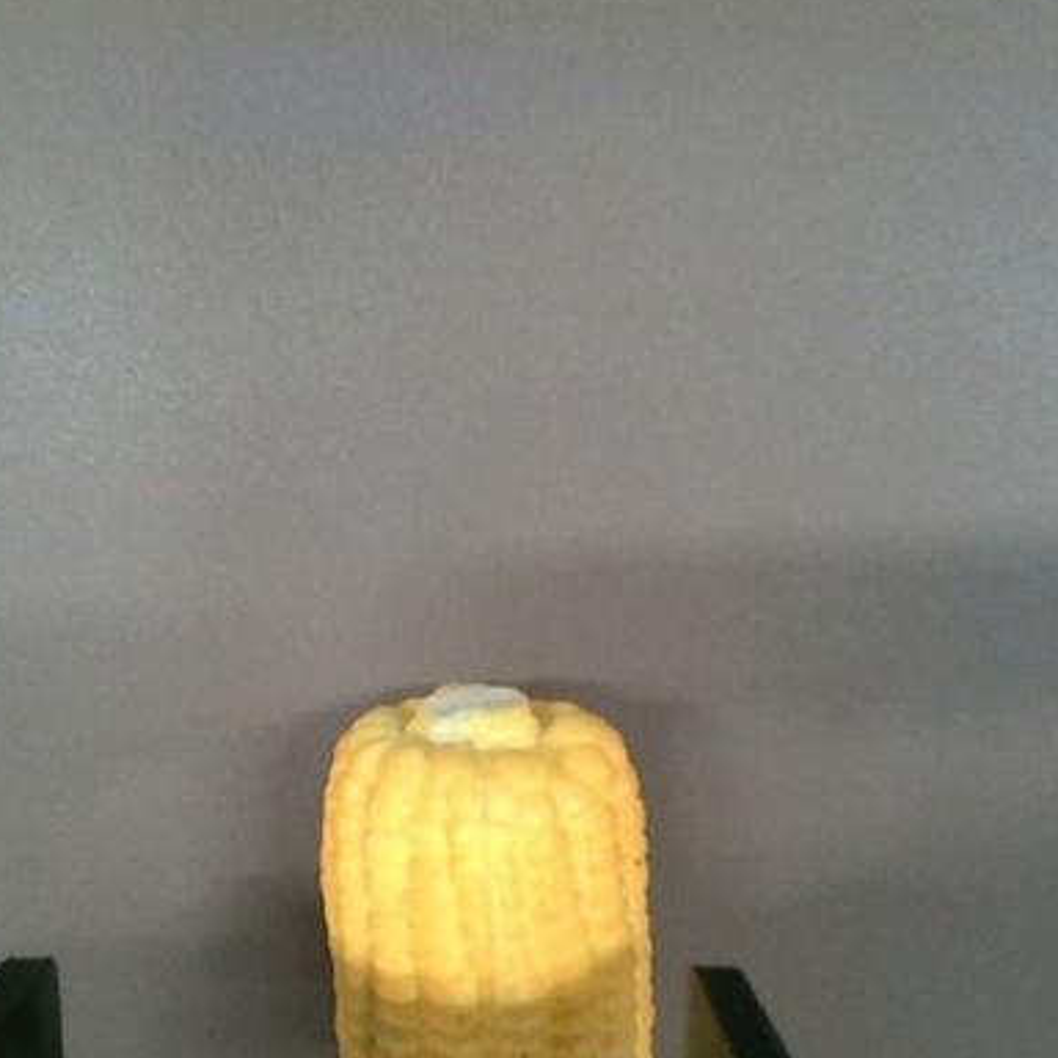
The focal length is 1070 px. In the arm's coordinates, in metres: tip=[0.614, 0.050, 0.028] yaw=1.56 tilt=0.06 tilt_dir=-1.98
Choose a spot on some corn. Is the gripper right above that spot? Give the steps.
Corn: pixel (486, 844)
Where the gripper would land: (383, 990)
Error right in the picture ~ 0.016 m
Error up in the picture ~ 0.027 m
Picture right, in the arm's axes = (cos(yaw), sin(yaw)) = (cos(1.56), sin(1.56)) = (0.011, 1.000)
Picture up, in the arm's axes = (-sin(yaw), cos(yaw)) = (-1.000, 0.011)
Move = error right * picture right + error up * picture up = 0.016 * (0.011, 1.000) + 0.027 * (-1.000, 0.011) = (-0.027, 0.016) m
New position = tip + move = (0.614, 0.050) + (-0.027, 0.016) = (0.587, 0.066) m
Distance to move = sqrt((-0.027)**2 + 0.016**2) = 0.031 m
Lined up (within 0.02 m)? 0.031 >= 0.02, so no
